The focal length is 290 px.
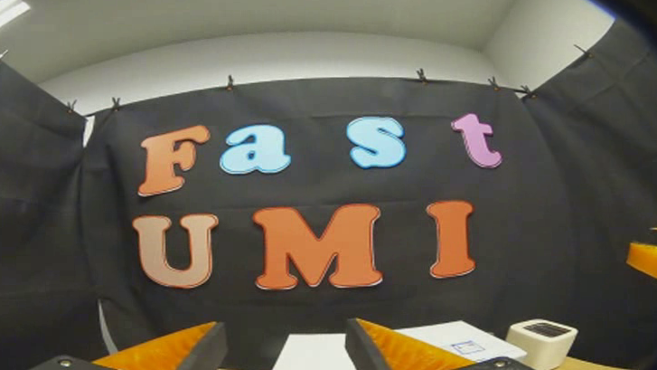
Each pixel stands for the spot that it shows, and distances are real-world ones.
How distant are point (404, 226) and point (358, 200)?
0.163 metres

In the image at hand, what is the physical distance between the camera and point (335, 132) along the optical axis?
2.791 ft

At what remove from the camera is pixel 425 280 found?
73.7 centimetres

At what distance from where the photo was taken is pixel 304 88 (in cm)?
87.7

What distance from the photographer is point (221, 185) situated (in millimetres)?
795

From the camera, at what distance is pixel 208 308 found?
71.3 centimetres

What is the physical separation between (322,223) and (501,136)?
2.318 ft

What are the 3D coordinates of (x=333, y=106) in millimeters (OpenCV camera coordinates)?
(20, -278, 871)

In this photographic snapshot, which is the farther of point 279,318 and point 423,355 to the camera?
point 279,318

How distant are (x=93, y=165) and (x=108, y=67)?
982 mm

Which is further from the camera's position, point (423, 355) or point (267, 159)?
point (267, 159)

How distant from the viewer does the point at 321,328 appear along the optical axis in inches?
29.13

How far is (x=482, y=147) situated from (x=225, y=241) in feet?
2.876

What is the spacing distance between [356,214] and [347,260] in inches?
5.78

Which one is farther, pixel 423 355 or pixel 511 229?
pixel 511 229

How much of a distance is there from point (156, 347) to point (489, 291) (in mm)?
823

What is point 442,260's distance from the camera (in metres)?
0.746

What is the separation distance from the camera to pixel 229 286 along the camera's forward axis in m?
0.733

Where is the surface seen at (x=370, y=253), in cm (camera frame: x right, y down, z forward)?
(12.1, 21.5, 78.5)

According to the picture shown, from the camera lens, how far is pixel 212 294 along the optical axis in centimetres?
72.4

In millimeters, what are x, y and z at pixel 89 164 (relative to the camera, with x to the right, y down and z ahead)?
(-857, -115, 789)
